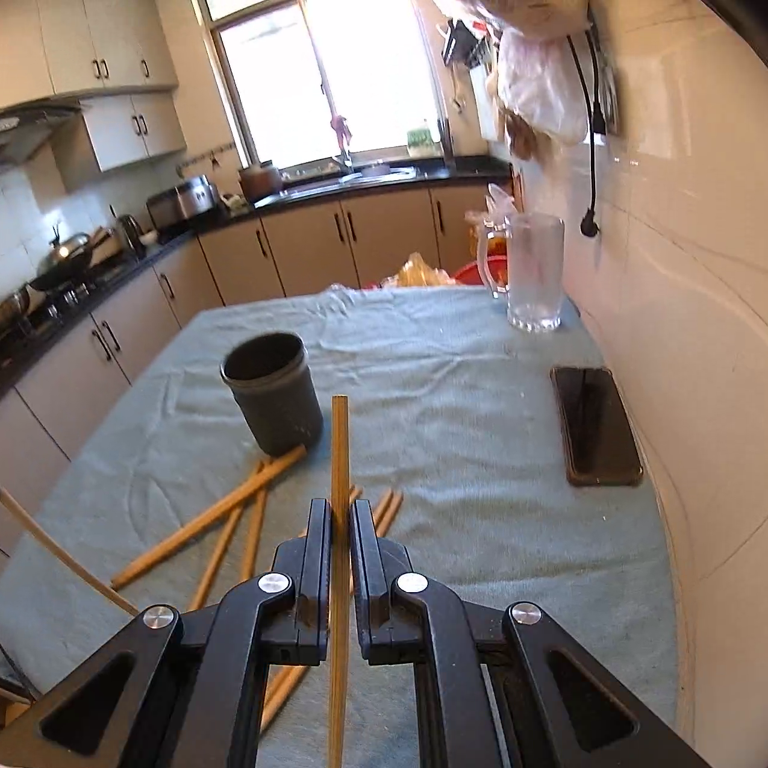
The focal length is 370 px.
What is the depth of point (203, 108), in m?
1.499
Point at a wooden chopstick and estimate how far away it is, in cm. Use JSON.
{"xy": [154, 556], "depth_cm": 29.8}
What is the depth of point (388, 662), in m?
0.066
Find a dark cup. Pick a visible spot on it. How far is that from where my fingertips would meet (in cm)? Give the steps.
Where the fingertips would meet: at (336, 516), depth ≈ 12.9 cm
Dark cup: at (255, 363), depth ≈ 36.2 cm
Ahead = object depth - fingertip depth = 36.2 - 12.9 = 23.3 cm
Right of the fingertips ≈ -8.0 cm
Down from the fingertips ≈ -8.7 cm
Total distance = sqrt(ahead^2 + right^2 + down^2) = sqrt(23.3^2 + (-8.0)^2 + (-8.7)^2) = 26.1 cm
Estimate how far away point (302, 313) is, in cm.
61.3
